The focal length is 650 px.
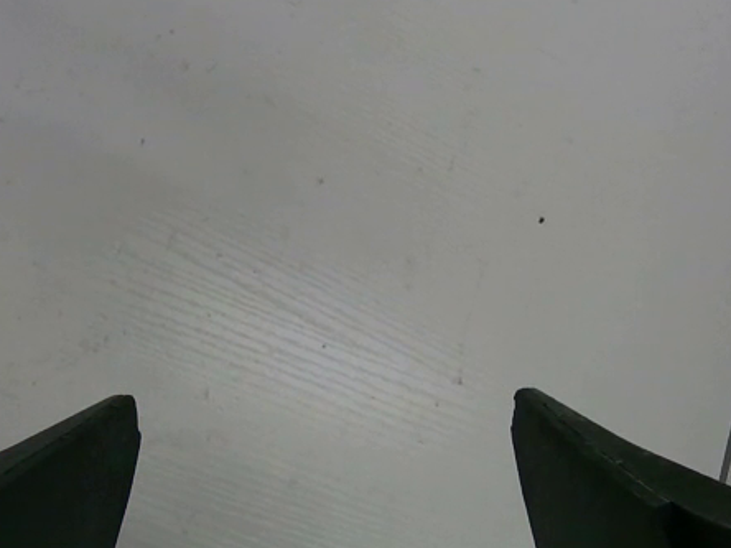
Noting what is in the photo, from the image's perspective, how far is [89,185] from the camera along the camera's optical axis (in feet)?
0.96

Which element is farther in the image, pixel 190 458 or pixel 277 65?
pixel 277 65

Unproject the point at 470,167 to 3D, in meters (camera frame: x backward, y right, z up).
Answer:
(-0.364, 0.057, 0.058)

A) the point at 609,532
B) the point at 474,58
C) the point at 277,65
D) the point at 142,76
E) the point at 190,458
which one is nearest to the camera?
the point at 609,532

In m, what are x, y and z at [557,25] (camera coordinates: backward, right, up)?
(-0.405, 0.115, 0.149)

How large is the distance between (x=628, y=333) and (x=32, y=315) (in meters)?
0.31

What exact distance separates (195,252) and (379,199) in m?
0.10

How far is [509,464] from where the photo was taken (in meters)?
0.34

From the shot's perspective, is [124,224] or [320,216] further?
[320,216]

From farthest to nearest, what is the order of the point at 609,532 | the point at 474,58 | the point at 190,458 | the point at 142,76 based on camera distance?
1. the point at 474,58
2. the point at 142,76
3. the point at 190,458
4. the point at 609,532

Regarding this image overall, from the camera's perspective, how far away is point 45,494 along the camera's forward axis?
10.0 cm

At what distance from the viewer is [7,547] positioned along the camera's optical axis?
0.287 feet

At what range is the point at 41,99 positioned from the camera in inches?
11.61

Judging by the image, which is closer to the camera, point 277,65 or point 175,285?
point 175,285

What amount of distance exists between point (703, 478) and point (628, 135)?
0.35 m

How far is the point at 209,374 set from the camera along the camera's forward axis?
0.29 metres

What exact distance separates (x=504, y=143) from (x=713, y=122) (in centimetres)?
16.1

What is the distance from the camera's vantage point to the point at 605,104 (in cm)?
40.5

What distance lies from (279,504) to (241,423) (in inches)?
1.62

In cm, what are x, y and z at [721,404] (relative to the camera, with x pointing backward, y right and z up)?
(-39.0, 21.5, -7.8)

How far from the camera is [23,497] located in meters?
0.09

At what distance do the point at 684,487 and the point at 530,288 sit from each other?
0.28 metres

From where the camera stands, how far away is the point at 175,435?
0.28m
